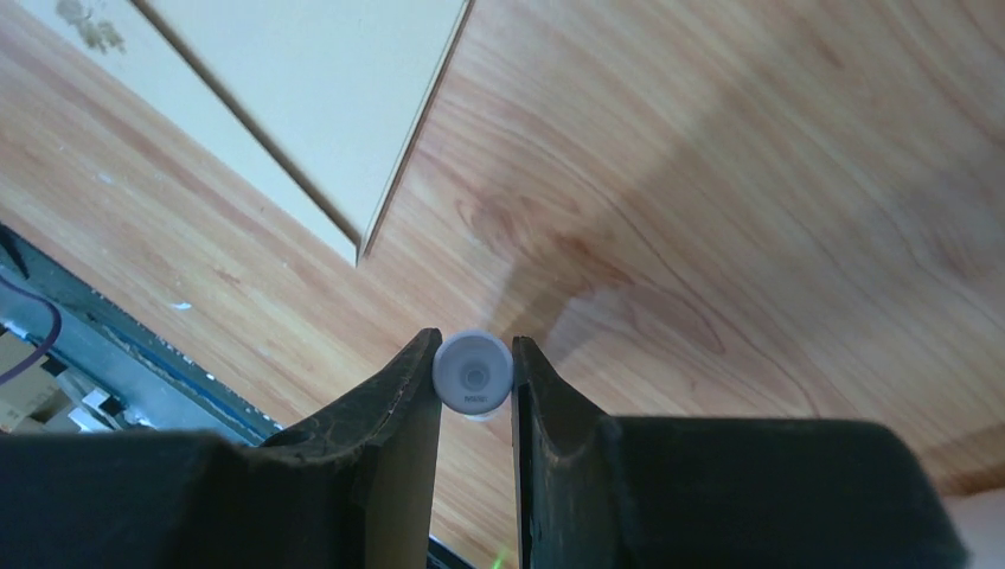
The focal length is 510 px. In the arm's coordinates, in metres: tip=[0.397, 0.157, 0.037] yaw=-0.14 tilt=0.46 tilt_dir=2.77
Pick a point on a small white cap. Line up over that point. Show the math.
Small white cap: pixel (472, 360)
Where the gripper would land: (507, 296)
Gap right in the image ≈ 0.011 m (as if seen from straight overhead; perspective puts the point's pixel left of the landing spot)
Gap up in the image ≈ 0.022 m (as if seen from straight overhead; perspective puts the point's pixel below the landing spot)
Image right, in the arm's axes = (cos(yaw), sin(yaw)) = (cos(-0.14), sin(-0.14)) = (0.990, -0.140)
Image up, in the arm's axes = (-sin(yaw), cos(yaw)) = (0.140, 0.990)
Move = gap right × image right + gap up × image up = 0.011 × (0.990, -0.140) + 0.022 × (0.140, 0.990) = (0.014, 0.020) m
Goal = tip + move = (0.397, 0.157) + (0.014, 0.020) = (0.411, 0.177) m
Length of the move = √(0.014² + 0.020²) = 0.024 m
Lined up already (within 0.02 m)? 0.024 ≥ 0.02, so no
